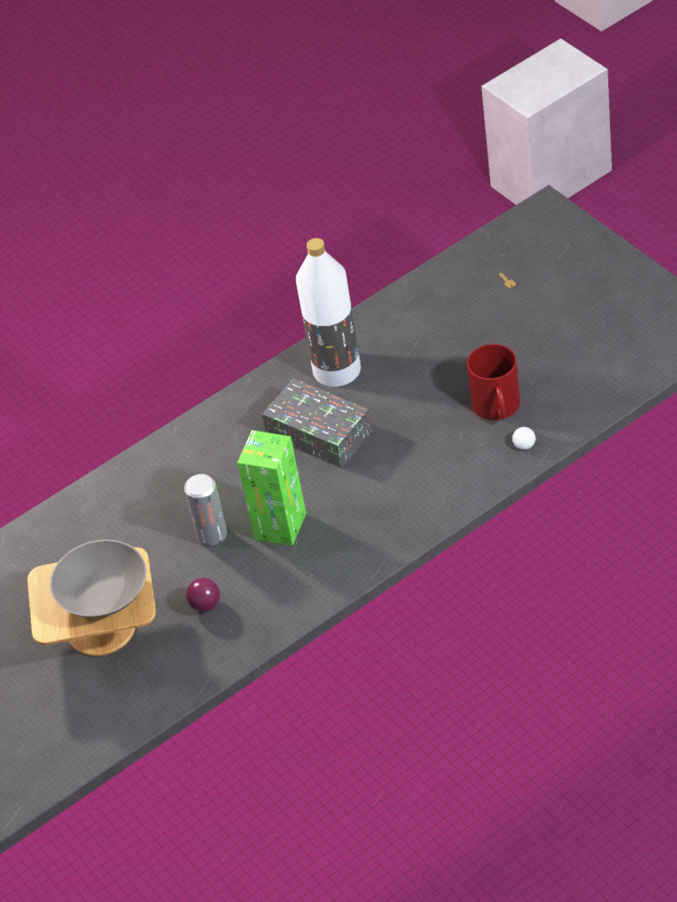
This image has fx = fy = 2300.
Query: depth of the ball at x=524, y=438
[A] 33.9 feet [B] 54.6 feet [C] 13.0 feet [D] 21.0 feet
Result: C
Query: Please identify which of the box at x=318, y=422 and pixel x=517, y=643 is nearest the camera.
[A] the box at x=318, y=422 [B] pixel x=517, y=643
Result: A
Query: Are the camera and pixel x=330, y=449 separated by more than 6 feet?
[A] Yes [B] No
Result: A
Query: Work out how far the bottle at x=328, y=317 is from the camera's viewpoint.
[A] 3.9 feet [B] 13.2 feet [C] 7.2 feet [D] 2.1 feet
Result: B
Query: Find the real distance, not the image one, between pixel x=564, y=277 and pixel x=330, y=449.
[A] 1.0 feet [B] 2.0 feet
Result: B
